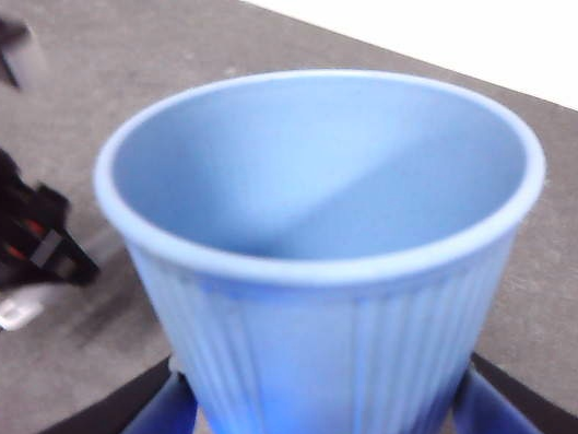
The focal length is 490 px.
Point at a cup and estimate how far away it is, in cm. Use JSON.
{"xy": [318, 221], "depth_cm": 13.4}
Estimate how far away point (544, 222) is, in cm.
53.3
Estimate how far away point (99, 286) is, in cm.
40.9
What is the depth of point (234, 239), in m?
0.127
